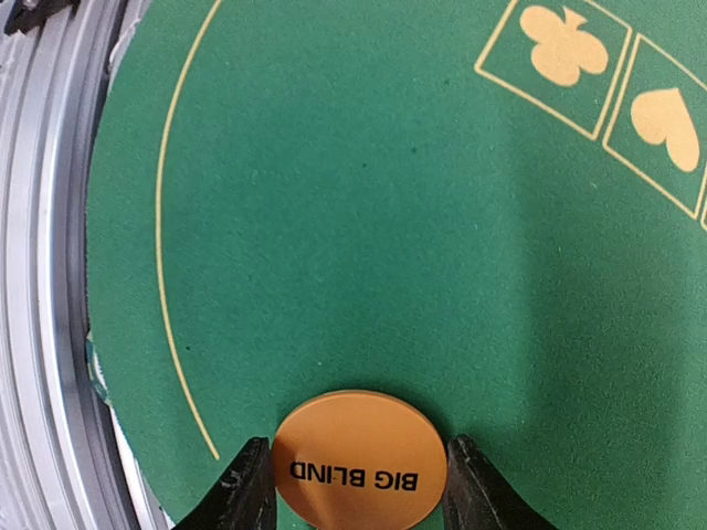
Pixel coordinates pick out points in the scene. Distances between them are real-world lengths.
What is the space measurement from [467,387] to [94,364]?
142 mm

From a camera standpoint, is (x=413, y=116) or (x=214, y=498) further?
(x=413, y=116)

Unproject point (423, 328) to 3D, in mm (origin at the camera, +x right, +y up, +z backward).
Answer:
(18, -17, -97)

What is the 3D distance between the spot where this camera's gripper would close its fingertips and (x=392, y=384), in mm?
22

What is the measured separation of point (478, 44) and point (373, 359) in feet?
0.321

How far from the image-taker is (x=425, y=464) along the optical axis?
91 millimetres

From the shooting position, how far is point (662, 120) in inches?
3.49

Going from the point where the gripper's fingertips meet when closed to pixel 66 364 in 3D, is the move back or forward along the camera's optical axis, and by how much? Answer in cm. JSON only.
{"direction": "forward", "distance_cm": 2.7}

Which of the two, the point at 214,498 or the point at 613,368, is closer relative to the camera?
the point at 214,498

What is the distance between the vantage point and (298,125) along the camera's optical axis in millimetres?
103

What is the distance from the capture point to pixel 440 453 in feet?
0.297

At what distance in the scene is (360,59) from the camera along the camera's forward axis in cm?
10.2

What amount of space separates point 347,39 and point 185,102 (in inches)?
2.24

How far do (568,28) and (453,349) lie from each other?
0.360ft

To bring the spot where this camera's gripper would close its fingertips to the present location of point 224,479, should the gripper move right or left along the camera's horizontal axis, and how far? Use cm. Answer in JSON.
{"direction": "left", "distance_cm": 3.0}

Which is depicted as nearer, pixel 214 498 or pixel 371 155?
pixel 214 498

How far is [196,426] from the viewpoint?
104 millimetres

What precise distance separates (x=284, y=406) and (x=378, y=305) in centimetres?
4.0

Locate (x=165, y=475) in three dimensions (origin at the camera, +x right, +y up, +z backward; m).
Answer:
(-0.066, -0.074, -0.105)

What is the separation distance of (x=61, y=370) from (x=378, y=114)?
0.509 feet

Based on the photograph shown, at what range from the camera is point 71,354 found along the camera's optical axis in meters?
0.123

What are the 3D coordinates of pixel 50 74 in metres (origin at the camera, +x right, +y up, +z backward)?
(-0.148, 0.091, -0.125)

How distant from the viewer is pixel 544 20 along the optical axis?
0.312 ft

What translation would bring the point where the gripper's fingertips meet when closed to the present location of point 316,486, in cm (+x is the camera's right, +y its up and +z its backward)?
(-1.2, -1.1, 0.0)

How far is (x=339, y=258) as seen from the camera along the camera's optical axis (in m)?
0.100
